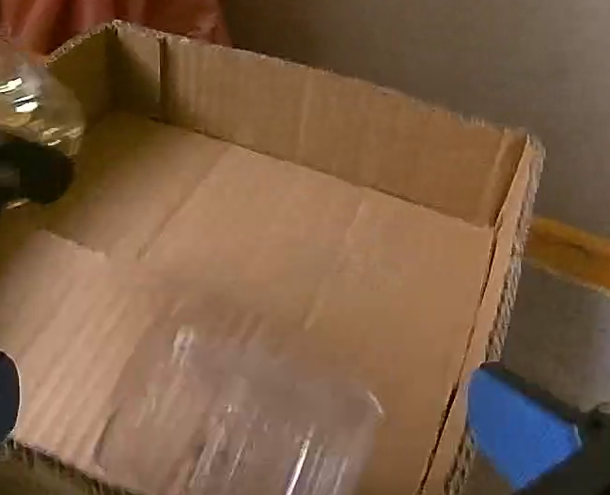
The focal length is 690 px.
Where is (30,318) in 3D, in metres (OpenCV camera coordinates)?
(-0.123, 0.033, 0.298)

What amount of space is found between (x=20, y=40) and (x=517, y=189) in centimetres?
54.7

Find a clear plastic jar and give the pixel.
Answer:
(261, 440)

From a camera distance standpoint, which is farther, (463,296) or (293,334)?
(463,296)

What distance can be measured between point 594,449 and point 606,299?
1.016ft

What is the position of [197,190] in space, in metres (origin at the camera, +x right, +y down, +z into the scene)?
(-0.058, -0.031, 0.378)

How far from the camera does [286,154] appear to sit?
1.302ft

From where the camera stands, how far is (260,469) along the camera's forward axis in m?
0.264

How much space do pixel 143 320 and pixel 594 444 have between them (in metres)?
0.249

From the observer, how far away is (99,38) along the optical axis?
1.230 ft

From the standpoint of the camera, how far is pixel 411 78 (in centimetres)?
92.8

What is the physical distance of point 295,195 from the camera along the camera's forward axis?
0.383 meters

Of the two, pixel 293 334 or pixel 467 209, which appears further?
pixel 467 209

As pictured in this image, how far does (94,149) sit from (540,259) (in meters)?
0.263

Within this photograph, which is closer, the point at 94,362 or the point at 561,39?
the point at 94,362

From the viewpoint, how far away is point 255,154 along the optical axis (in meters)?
0.404

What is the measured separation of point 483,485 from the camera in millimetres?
282

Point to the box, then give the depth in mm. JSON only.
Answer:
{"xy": [271, 214], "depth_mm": 369}

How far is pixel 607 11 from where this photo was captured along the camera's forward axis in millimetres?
746
